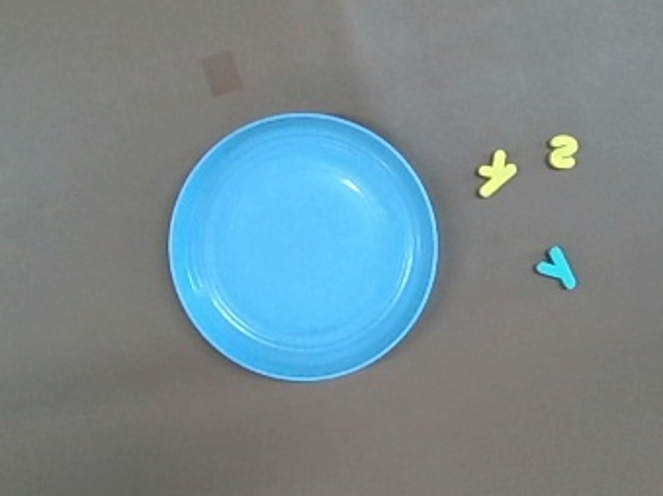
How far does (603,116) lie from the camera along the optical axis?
1.880ft

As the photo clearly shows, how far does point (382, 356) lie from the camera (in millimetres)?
589

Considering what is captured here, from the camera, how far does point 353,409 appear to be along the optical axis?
0.59 m

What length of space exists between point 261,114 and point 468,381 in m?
0.26

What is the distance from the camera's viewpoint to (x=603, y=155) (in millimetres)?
575

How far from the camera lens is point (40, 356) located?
1.934ft

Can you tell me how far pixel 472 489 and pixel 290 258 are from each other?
23.3 cm

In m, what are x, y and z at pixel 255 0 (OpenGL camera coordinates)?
(-0.057, 0.185, -0.566)

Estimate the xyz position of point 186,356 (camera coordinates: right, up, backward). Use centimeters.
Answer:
(-11.2, -8.4, -58.9)

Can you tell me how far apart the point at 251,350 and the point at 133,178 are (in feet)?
0.52

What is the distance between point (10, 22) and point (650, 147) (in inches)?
19.41

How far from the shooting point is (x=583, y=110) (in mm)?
573

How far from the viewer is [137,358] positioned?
0.59 m

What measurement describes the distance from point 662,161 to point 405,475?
1.032 ft

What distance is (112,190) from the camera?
57.8 cm

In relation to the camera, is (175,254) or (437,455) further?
(437,455)

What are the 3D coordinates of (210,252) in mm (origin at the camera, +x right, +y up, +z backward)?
(-91, -4, -571)

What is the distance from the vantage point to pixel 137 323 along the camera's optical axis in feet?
1.93

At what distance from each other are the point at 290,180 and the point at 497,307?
0.19 m
